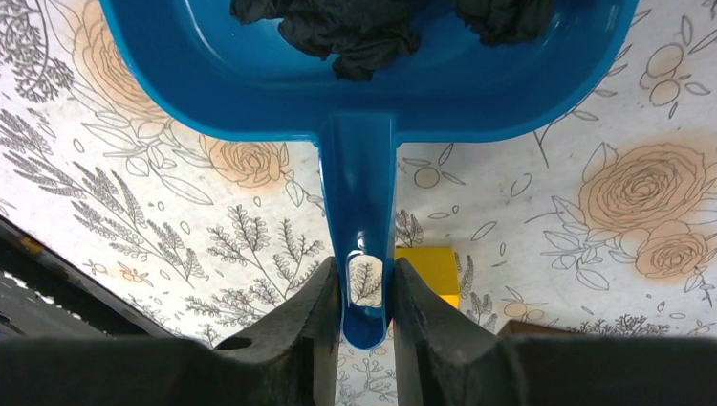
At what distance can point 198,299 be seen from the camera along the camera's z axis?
206mm

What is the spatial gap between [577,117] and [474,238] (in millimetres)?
60

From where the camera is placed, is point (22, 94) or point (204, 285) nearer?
point (22, 94)

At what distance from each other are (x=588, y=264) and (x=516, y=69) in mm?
101

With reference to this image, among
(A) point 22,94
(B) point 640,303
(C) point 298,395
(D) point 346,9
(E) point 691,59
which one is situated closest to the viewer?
(C) point 298,395

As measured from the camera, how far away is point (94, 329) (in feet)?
0.76

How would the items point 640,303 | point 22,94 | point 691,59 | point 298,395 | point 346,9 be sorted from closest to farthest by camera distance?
point 298,395 < point 346,9 < point 691,59 < point 22,94 < point 640,303

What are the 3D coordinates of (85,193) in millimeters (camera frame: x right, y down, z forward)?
(-109, -4, 166)

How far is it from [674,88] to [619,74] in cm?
1.8

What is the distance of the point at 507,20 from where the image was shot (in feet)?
0.30

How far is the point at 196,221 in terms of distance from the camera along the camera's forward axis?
0.17 metres

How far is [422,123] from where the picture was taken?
0.356ft

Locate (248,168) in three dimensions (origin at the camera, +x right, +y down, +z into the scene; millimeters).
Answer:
(-40, -13, 152)

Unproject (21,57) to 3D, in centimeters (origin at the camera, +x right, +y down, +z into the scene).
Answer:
(-10.5, -4.5, 13.1)

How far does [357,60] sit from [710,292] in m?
0.18

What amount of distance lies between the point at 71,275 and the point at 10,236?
0.03m

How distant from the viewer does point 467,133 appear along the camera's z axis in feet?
0.34

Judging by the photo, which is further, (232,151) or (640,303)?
(640,303)

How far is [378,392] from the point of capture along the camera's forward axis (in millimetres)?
255

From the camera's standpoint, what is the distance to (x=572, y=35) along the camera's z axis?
3.85 inches

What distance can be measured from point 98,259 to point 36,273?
48 mm

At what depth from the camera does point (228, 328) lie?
8.72 inches

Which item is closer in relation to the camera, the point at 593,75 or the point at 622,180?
the point at 593,75
